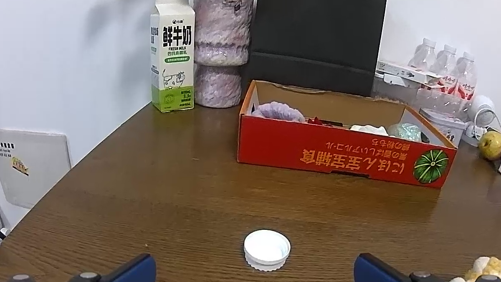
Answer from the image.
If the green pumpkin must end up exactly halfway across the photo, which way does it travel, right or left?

left

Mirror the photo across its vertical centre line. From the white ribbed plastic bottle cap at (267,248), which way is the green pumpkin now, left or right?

left

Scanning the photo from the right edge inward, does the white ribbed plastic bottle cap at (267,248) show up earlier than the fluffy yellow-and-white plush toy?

no

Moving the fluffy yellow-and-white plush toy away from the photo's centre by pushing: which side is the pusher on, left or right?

left

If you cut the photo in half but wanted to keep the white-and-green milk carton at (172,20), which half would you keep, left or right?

left

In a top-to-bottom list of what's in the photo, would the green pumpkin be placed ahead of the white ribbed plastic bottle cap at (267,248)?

yes

